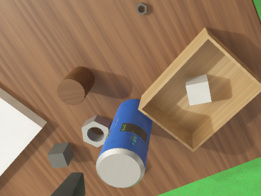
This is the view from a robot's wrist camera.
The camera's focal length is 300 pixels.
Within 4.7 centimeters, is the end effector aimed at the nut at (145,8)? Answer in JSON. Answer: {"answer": false}
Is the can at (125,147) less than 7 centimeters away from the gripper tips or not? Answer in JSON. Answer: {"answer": false}
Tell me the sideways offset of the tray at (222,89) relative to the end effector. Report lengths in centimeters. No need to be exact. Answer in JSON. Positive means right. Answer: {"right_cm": 7}
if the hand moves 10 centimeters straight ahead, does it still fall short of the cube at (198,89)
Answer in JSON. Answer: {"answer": true}
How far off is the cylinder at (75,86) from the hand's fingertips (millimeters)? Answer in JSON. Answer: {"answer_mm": 255}
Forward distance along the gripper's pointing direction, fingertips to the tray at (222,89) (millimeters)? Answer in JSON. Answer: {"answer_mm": 264}
